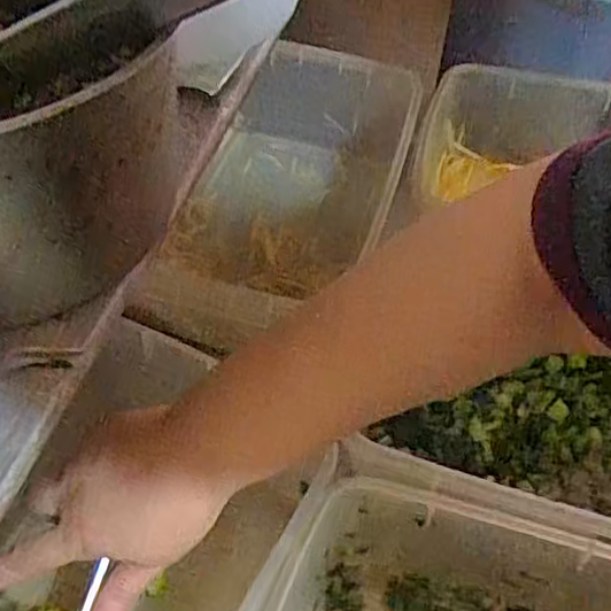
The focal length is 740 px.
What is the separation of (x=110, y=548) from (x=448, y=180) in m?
0.538

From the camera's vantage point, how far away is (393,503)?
1.407ft

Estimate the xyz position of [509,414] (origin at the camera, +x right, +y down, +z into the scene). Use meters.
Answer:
(0.147, 0.078, 0.531)

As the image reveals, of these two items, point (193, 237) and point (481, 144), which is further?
point (481, 144)

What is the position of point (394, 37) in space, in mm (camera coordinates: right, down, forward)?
(130, -392, 1086)

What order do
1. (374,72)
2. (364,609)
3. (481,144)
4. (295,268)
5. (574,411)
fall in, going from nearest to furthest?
(364,609), (574,411), (295,268), (374,72), (481,144)

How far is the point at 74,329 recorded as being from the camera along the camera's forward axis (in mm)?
308

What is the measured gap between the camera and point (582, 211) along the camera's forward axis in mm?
289

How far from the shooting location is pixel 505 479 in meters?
0.500

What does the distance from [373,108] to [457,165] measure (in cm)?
10.8

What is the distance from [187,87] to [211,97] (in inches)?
0.74

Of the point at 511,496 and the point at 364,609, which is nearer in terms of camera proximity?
the point at 511,496

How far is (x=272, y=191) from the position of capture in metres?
0.743

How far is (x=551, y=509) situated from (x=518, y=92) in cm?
46.1

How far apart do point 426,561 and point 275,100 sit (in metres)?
0.501

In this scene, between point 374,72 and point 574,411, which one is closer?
point 574,411

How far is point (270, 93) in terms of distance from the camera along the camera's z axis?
2.549 feet

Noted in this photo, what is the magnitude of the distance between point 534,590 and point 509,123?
497 millimetres

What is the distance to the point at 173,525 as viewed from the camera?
0.393 meters

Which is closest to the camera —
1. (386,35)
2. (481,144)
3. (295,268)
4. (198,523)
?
(198,523)

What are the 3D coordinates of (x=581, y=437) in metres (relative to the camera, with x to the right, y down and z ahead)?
(0.202, 0.096, 0.535)

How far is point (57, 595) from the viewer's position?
511 millimetres

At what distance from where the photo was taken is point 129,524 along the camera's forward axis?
1.309 feet
